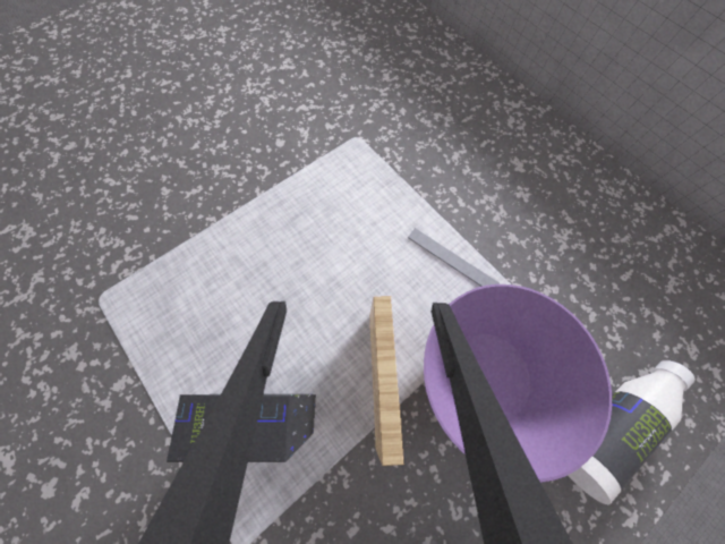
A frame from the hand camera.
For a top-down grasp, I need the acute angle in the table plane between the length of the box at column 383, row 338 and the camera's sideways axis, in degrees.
Roughly 88°

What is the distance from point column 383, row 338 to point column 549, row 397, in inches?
Roughly 8 inches

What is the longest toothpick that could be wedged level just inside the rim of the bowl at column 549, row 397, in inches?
Roughly 7 inches

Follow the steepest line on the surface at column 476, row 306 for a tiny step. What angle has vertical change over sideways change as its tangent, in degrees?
Roughly 61°

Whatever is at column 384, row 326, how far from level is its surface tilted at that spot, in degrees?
Roughly 0°

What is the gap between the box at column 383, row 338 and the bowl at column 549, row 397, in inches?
Roughly 1 inch

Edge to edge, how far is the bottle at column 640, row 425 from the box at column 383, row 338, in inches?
Roughly 6 inches

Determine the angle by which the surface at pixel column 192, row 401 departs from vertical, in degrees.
Roughly 88°

